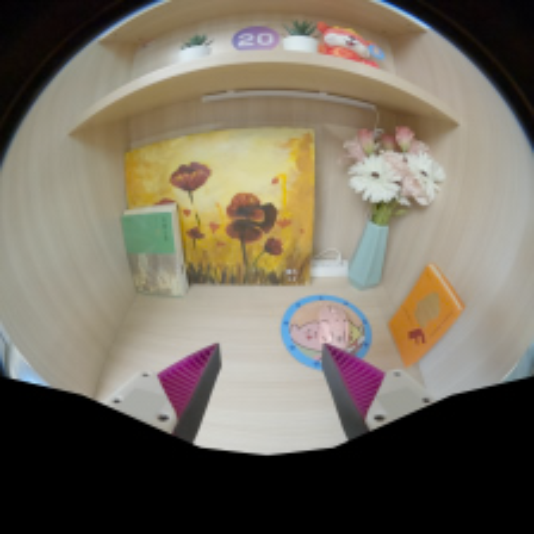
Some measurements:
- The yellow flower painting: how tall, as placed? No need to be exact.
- 380 millimeters
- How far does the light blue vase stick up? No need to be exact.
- 194 millimeters
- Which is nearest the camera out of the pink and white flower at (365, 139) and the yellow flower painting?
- the pink and white flower
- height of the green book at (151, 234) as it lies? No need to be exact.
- 229 millimeters
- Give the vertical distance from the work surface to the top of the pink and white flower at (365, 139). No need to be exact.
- 406 millimeters
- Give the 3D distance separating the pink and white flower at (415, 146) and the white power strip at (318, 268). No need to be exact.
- 422 millimeters
